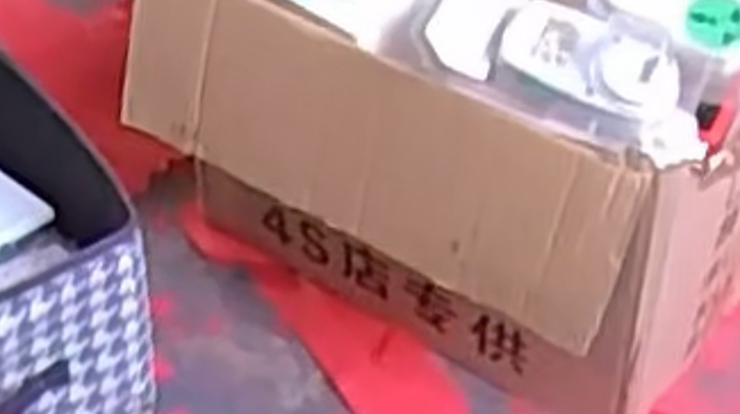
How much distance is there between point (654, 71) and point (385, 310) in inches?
12.85

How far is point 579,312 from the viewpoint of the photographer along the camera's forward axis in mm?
850

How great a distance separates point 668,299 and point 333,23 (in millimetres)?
276

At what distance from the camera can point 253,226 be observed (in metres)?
1.15

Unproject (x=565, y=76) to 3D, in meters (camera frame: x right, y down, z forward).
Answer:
(0.114, -0.076, 0.853)

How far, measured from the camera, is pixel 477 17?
882 mm

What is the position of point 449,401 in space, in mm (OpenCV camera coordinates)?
(57, 140, 1059)

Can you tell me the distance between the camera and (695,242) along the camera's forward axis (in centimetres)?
91.9

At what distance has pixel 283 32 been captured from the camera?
0.93 m

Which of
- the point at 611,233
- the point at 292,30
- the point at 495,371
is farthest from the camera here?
the point at 495,371

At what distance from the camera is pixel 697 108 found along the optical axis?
35.45 inches

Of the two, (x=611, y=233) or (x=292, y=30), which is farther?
(x=292, y=30)

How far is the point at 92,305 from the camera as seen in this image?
93.4 cm

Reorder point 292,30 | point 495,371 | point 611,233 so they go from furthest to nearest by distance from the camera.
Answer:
point 495,371 → point 292,30 → point 611,233

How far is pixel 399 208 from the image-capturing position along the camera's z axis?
0.91 meters

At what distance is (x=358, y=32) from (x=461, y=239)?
14.5 cm

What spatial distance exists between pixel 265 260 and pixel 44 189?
0.18m

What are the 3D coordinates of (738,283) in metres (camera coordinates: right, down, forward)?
(0.275, 0.057, 1.089)

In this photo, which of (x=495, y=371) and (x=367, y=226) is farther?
(x=495, y=371)

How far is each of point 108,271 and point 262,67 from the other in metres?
0.16

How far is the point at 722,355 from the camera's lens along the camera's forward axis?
3.554ft

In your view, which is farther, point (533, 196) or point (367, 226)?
point (367, 226)

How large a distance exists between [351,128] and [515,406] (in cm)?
26.2
